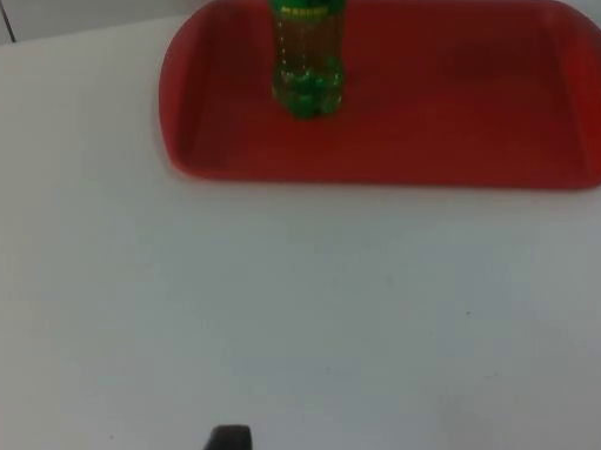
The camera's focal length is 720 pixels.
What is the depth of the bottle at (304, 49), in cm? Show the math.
True size ≈ 5.2 cm
Edge pixels: (275, 49), (340, 49)
Apparent size = 340 - 275 = 65 px
Distance from the camera = focal length × true size / apparent size = 720 × 5.2 / 65 = 57.6 cm
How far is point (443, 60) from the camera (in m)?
0.663
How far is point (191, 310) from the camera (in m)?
0.497
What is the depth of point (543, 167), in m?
0.569
